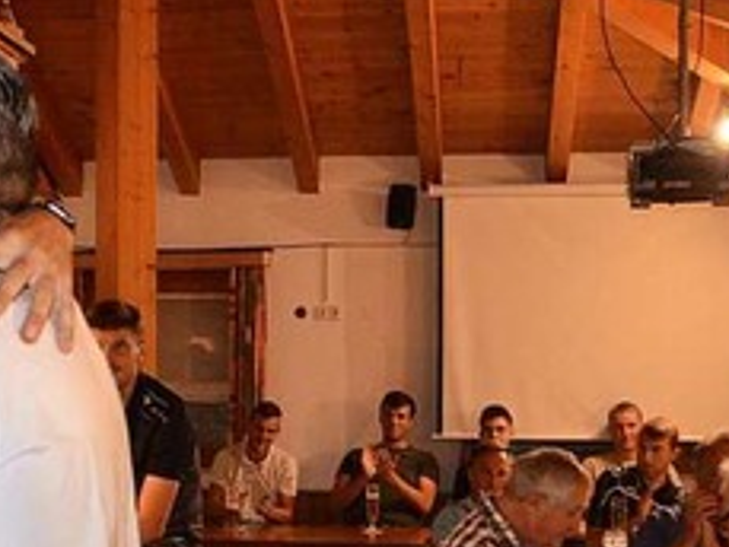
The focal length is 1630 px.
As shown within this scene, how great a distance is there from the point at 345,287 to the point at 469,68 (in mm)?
1589

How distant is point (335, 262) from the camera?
10238 mm

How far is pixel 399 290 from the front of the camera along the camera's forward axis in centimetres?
1019

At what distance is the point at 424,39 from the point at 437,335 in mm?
1940

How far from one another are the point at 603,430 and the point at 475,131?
6.46 ft

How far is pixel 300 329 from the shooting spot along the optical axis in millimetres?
10185

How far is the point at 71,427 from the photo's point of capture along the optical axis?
135 centimetres

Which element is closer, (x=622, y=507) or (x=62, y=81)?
(x=622, y=507)

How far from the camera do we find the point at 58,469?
132cm

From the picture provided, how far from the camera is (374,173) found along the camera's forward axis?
409 inches

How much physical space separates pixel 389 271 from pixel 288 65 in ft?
5.38

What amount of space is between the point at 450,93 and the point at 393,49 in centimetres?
48

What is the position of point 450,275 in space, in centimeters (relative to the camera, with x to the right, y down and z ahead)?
(51, 2, 994)

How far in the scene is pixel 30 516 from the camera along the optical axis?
4.22 ft

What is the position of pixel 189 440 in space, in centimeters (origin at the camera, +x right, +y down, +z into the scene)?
(-49, 46, 450)

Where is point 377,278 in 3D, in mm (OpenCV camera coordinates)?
(74, 33, 10197)

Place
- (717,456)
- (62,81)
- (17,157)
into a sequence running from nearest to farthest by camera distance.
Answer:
1. (17,157)
2. (717,456)
3. (62,81)

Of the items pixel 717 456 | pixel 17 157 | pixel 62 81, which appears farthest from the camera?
pixel 62 81

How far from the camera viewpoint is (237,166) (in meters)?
10.5

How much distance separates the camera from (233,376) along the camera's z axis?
33.1ft

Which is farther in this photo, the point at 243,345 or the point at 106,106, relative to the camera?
the point at 243,345

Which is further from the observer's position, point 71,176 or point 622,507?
point 71,176

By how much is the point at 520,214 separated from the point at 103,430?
8.65 metres
